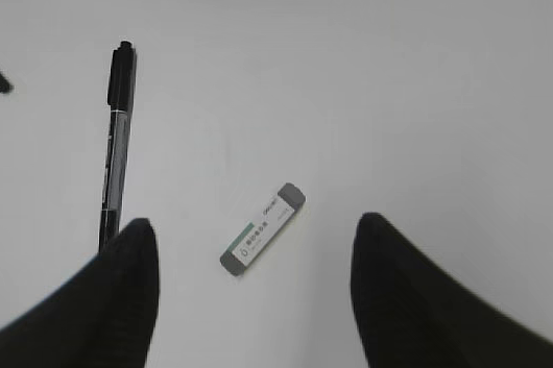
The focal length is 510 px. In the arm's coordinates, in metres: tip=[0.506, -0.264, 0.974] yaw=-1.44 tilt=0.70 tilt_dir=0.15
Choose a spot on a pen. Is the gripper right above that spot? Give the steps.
Pen: at (117, 142)
Spot straight below the gripper: (257, 279)
Gap right in the image ≈ -0.087 m
Gap up in the image ≈ 0.084 m
Image right, in the arm's axes = (cos(yaw), sin(yaw)) = (cos(-1.44), sin(-1.44)) = (0.130, -0.991)
Image up, in the arm's axes = (-sin(yaw), cos(yaw)) = (0.991, 0.130)
Move = gap right · image right + gap up · image up = -0.087 · (0.130, -0.991) + 0.084 · (0.991, 0.130) = (0.072, 0.097) m
Goal = tip + move = (0.506, -0.264) + (0.072, 0.097) = (0.578, -0.167) m
Distance to move = √(0.072² + 0.097²) = 0.121 m
Lined up (within 0.02 m)? 0.121 ≥ 0.02, so no
